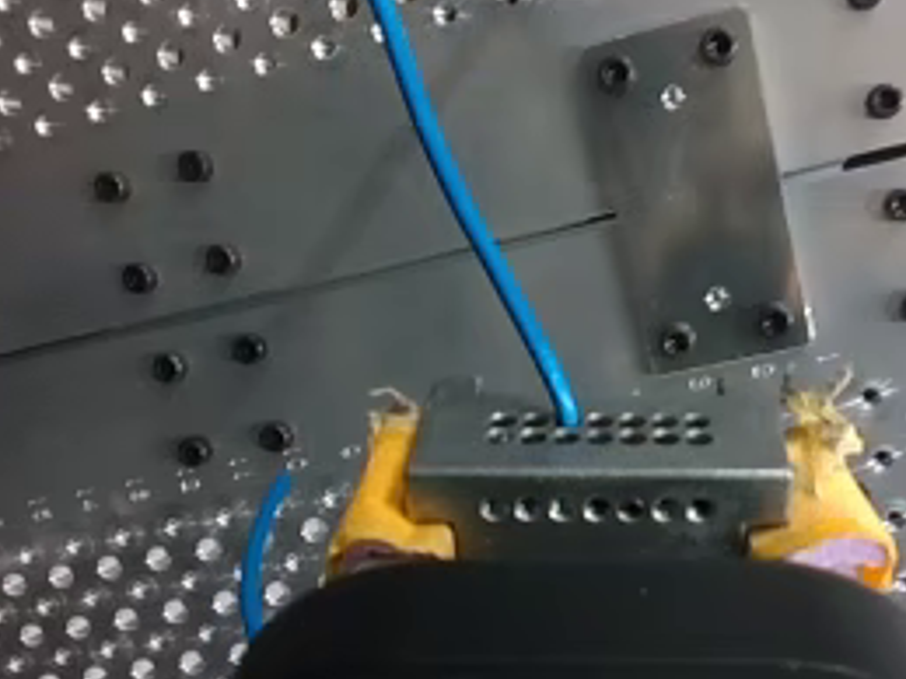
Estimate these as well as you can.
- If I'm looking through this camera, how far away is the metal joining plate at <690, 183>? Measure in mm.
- 326mm.
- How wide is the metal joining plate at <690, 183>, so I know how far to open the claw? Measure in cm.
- 5.2cm.
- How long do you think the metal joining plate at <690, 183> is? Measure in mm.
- 103mm.
